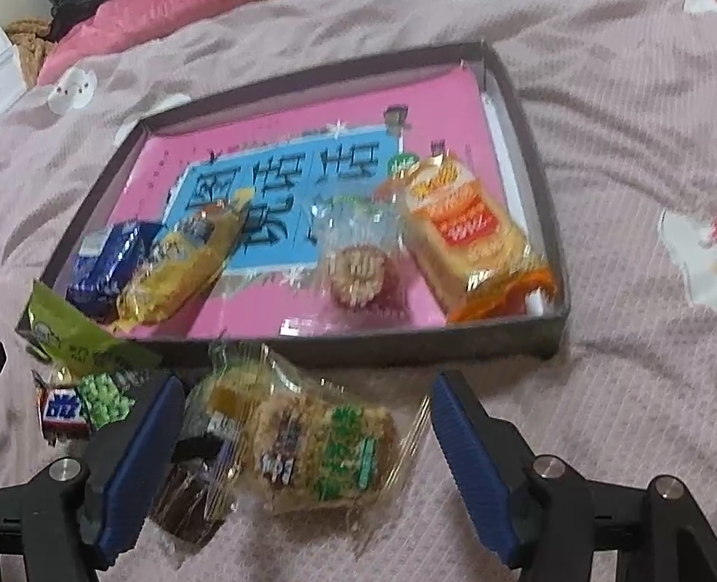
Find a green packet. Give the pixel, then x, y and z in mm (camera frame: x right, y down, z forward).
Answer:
[76, 335], at (-137, 24, 187)

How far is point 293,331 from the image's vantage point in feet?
0.647

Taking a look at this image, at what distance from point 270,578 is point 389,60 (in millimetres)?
320

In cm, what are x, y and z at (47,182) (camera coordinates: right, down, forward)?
(-31.9, -10.9, 37.1)

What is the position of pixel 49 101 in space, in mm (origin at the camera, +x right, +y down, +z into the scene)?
(-439, -269, 485)

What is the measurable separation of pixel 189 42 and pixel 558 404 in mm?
543

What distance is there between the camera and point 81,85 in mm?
507

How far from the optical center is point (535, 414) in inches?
6.16

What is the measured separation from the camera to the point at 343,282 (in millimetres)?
181

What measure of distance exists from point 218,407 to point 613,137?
0.816 ft

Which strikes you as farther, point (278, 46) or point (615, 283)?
point (278, 46)

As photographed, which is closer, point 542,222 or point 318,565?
point 318,565

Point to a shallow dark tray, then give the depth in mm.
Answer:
[547,219], 177 mm

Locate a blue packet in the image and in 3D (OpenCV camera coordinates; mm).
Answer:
(108, 262), at (-150, -15, 239)

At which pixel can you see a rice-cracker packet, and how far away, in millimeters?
[322, 437], 141 millimeters

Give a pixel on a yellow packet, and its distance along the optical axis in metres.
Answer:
[185, 262], 0.223 metres

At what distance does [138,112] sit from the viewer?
0.409m

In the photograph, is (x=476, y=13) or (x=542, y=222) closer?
(x=542, y=222)

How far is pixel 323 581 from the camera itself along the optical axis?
0.454ft

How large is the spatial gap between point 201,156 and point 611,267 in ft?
0.969

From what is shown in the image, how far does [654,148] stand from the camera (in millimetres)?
211

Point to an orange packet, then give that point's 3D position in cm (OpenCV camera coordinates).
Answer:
(467, 233), at (4.6, -2.3, 18.1)

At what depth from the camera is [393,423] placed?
17.4 centimetres
